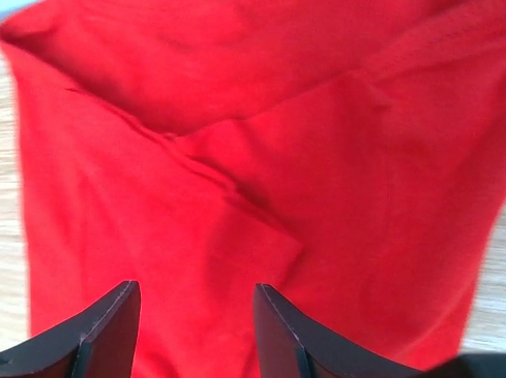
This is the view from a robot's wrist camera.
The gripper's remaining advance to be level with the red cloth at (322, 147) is 2.5 inches.
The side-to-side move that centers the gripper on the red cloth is 2.2 inches to the right.
